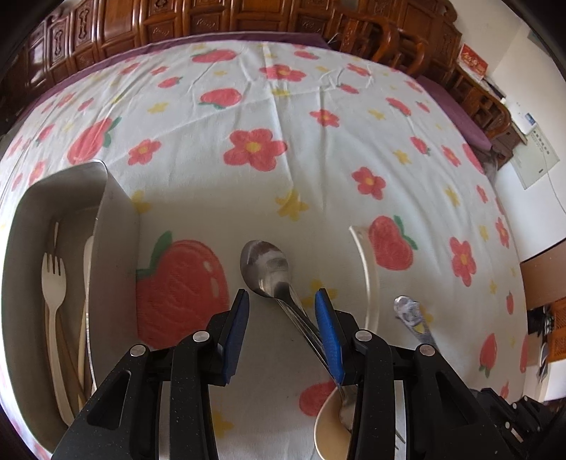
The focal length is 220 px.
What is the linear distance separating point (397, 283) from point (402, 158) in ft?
0.491

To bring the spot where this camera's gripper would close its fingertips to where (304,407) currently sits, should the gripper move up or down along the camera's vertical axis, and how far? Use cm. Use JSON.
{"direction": "down", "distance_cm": 7.3}

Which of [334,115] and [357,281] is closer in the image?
[357,281]

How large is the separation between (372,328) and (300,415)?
7.9cm

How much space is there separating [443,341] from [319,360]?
0.121m

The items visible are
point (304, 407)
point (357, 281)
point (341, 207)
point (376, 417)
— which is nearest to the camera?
point (376, 417)

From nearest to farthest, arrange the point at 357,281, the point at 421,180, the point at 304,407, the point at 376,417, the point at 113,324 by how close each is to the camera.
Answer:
the point at 376,417
the point at 113,324
the point at 304,407
the point at 357,281
the point at 421,180

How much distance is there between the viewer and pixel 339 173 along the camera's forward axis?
0.185m

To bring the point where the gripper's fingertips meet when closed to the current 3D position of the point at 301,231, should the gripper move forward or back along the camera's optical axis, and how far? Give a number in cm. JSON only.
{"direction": "forward", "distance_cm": 2.6}

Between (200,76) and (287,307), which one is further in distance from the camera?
(200,76)

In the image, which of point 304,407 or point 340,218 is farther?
point 340,218

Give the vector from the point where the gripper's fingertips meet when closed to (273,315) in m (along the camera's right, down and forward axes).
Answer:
(-0.005, 0.012, 0.002)

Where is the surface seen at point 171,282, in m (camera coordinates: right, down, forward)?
(-0.074, 0.028, 0.129)

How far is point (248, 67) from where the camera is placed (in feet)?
0.813

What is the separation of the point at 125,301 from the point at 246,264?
83 millimetres

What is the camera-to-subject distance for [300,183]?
0.173 meters

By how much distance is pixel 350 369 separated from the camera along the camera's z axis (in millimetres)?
65

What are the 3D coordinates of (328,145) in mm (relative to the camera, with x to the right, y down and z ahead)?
(45, -94, 197)

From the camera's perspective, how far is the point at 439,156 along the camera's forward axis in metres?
0.237

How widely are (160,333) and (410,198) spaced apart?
0.243m

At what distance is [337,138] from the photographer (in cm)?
20.4

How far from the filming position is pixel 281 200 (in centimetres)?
16.4

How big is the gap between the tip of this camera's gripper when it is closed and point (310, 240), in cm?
4.7

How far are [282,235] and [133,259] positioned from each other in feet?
0.353

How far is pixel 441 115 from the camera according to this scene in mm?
314

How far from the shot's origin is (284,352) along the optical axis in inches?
4.89

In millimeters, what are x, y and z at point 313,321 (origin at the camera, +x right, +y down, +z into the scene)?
(20, 52, 134)
